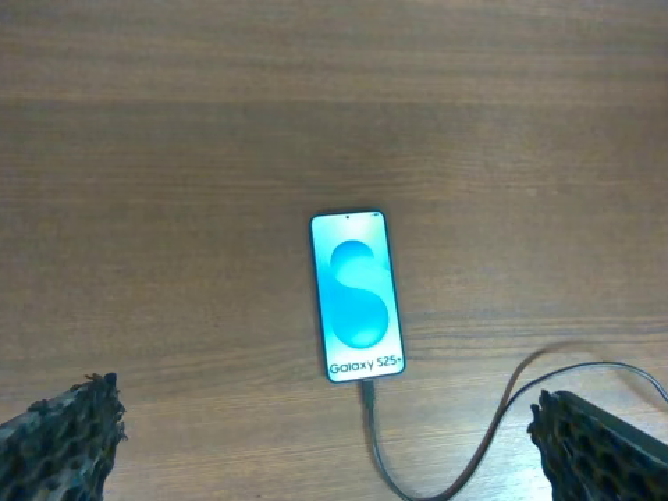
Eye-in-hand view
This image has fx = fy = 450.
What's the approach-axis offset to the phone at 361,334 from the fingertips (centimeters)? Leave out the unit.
27.8
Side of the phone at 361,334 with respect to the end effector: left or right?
right
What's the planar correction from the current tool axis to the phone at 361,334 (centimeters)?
2.4 right and 18.6 down
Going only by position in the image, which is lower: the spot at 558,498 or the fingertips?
the spot at 558,498
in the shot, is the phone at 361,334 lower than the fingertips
no
